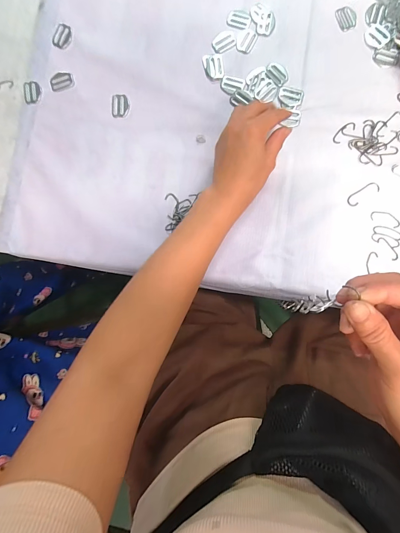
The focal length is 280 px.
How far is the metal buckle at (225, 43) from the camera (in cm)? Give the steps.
Edge pixels: (212, 47), (235, 36)
Actual span ~ 3.5 cm
Span in the image = sqrt((235 - 212)**2 + (47 - 36)**2) = 25 px
Depth = focal length * actual span / span in the image = 280 * 3.5 / 25 = 39.2 cm
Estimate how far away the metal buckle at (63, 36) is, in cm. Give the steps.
Edge pixels: (62, 23), (62, 49)
Actual span ~ 3.7 cm
Span in the image = 49 - 23 = 26 px
Depth = focal length * actual span / span in the image = 280 * 3.7 / 26 = 39.8 cm
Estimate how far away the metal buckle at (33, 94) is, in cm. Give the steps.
Edge pixels: (32, 80), (32, 104)
Actual span ~ 3.3 cm
Span in the image = 104 - 80 = 24 px
Depth = focal length * actual span / span in the image = 280 * 3.3 / 24 = 38.5 cm
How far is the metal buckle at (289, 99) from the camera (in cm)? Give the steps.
Edge pixels: (277, 97), (303, 97)
Actual span ~ 3.4 cm
Span in the image = 303 - 277 = 26 px
Depth = focal length * actual span / span in the image = 280 * 3.4 / 26 = 36.6 cm
